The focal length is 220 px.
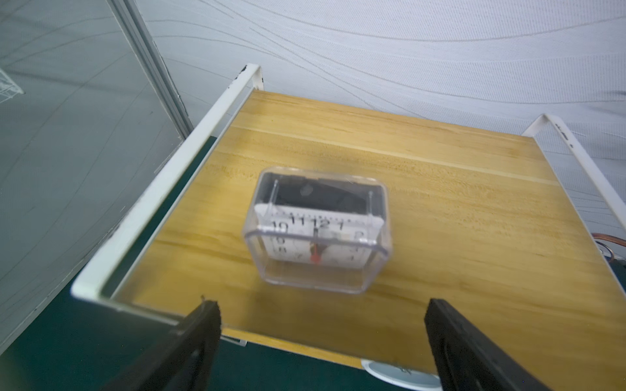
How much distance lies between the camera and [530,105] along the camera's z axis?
358 mm

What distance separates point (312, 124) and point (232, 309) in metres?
0.149

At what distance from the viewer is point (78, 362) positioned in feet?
1.167

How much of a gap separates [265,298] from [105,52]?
57.0 cm

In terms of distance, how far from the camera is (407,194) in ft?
0.536

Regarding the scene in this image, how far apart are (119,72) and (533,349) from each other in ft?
2.265

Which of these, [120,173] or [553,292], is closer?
[553,292]

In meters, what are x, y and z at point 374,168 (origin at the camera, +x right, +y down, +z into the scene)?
(0.046, -0.017, 0.176)

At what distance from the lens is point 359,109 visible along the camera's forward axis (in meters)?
0.219

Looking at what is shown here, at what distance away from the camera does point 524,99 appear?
1.166ft

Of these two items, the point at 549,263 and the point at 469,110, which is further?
the point at 469,110

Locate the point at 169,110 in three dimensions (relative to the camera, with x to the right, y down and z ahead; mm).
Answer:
(-391, -200, 577)

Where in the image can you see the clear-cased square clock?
(319, 233)

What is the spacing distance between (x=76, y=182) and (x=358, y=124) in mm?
562

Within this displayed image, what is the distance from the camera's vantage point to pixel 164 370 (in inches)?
2.40

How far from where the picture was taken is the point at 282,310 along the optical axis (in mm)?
115

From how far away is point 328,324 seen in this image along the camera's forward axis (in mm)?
112

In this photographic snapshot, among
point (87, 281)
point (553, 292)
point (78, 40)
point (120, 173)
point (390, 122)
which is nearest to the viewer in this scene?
point (87, 281)

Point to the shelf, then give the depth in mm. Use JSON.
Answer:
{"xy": [474, 209], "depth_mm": 159}
